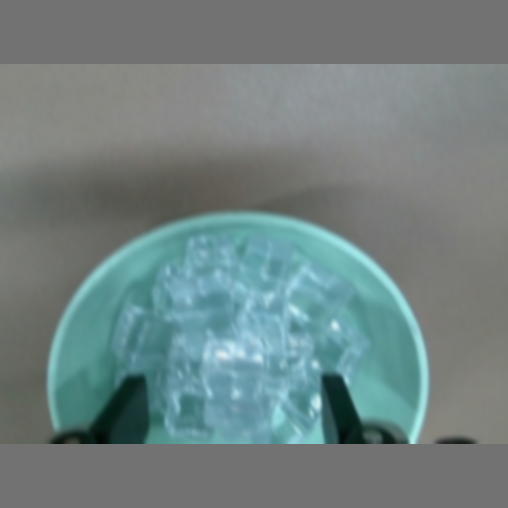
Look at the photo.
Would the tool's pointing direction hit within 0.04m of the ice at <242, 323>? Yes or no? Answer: yes
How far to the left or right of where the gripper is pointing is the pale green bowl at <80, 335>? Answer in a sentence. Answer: Compared with the fingertips, the pale green bowl at <80, 335> sits off to the side by 0.055m left.
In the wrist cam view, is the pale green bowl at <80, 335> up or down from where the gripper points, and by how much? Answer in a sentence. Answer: In end-effector coordinates, the vertical delta from the gripper's pointing axis to the pale green bowl at <80, 335> is 0.024m up.
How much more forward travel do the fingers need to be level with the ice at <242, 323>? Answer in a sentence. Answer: Moving straight along its axis, the tool tip reaches the level of the ice at <242, 323> after 0.016m.
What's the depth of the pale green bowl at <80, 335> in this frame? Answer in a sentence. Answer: The pale green bowl at <80, 335> has a depth from the camera of 0.158m.
